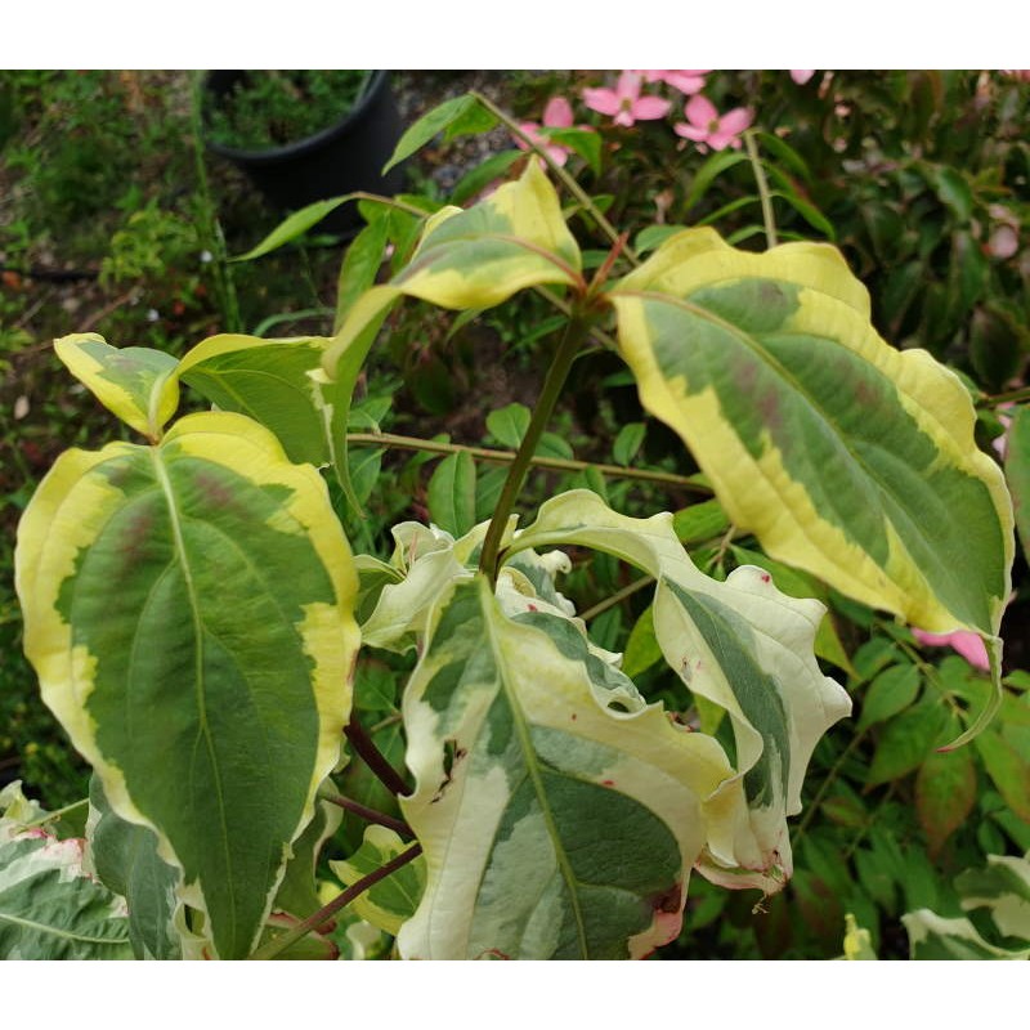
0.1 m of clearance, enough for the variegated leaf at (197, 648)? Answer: yes
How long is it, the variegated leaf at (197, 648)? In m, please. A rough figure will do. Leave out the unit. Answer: 0.09
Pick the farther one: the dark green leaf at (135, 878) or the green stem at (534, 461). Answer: green stem
